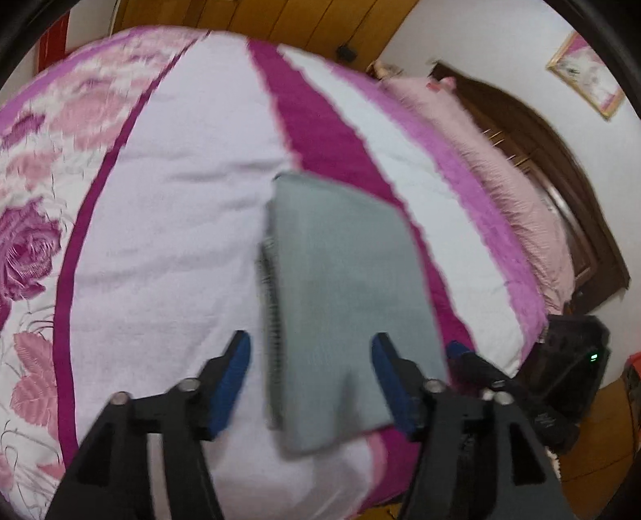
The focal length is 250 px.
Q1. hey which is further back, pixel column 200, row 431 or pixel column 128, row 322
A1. Pixel column 128, row 322.

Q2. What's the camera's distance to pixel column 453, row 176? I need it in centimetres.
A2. 66.9 cm.

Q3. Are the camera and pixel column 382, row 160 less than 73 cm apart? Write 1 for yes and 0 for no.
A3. 1

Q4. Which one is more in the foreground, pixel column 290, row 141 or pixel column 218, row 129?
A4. Pixel column 218, row 129.

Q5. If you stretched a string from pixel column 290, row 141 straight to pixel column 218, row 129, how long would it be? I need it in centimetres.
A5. 10.1 cm.

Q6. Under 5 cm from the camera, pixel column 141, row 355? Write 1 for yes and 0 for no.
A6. 0

